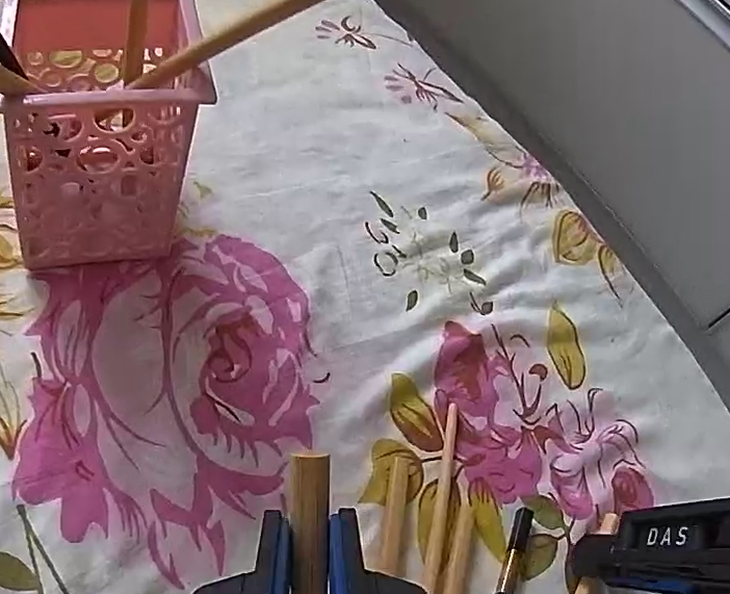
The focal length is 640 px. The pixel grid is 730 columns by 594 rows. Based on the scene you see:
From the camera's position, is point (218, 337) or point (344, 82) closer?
point (218, 337)

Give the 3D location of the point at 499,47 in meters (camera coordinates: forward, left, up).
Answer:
(0.852, -0.193, 0.356)

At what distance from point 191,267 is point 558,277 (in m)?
0.203

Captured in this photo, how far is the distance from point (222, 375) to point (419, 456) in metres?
0.090

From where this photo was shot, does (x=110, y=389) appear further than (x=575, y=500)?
No

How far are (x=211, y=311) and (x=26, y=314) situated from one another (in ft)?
0.264

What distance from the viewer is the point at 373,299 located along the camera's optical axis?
1.002ft

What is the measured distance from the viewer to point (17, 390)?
0.731ft

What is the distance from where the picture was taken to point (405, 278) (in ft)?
1.048

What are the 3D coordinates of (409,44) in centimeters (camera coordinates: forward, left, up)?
(45.1, -3.5, 18.8)

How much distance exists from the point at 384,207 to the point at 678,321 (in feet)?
1.979

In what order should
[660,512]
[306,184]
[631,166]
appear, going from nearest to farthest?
1. [660,512]
2. [306,184]
3. [631,166]

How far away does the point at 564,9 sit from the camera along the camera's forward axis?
2.450 feet

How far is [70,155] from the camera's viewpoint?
207 millimetres

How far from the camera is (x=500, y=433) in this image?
0.286 meters

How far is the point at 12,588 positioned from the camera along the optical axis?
0.181 metres

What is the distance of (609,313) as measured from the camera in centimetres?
35.5

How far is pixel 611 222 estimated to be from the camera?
821 millimetres

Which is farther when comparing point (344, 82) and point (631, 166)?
point (631, 166)

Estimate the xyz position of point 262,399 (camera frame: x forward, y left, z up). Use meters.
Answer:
(0.257, 0.042, -0.042)

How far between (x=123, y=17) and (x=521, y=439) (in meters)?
0.254

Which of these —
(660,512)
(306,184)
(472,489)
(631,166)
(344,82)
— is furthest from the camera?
(631,166)

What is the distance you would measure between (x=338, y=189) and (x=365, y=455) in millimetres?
147
